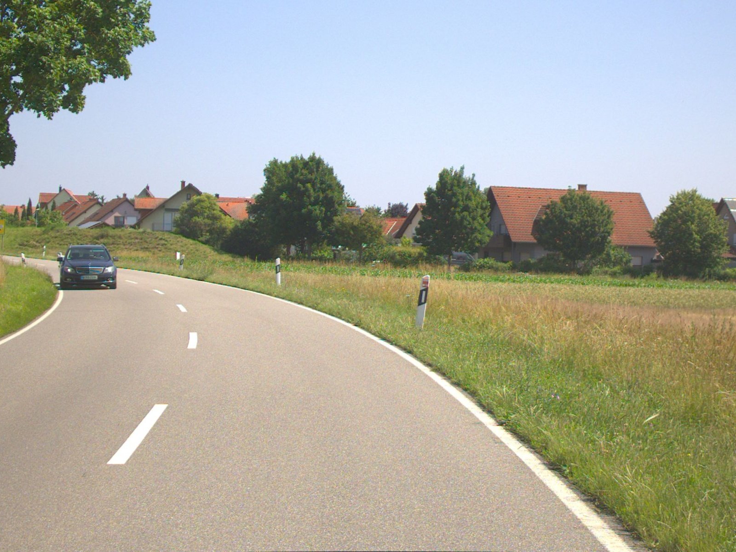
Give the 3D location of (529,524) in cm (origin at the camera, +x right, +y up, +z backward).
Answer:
(88, -135, -866)

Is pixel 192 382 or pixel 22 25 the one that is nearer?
pixel 192 382

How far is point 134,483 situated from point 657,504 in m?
3.50

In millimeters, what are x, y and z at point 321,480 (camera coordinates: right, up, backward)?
(-296, -1305, -10151)

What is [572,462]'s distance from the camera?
10.6 m

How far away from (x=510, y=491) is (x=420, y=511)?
91 cm

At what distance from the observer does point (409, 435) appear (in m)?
12.5

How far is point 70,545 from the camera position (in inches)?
313

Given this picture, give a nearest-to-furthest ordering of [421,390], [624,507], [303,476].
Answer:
[624,507]
[303,476]
[421,390]

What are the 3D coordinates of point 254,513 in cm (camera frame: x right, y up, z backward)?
(-64, -134, -894)

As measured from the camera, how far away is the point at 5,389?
53.6ft

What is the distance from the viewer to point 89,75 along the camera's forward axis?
3861cm

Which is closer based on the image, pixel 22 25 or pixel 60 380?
pixel 60 380

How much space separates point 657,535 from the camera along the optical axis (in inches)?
316

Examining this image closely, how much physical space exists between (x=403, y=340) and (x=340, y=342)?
3.32 ft

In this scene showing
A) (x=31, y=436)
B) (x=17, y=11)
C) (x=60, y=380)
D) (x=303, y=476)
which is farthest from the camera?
(x=17, y=11)

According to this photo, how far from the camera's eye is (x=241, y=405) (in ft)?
48.5

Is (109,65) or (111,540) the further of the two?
(109,65)

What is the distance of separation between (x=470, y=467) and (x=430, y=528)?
2224mm

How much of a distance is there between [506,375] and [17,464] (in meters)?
6.59

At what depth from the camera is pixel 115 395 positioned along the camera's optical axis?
1569cm

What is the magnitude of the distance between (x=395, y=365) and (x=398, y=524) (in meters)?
10.7

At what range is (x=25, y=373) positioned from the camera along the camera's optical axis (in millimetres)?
18544
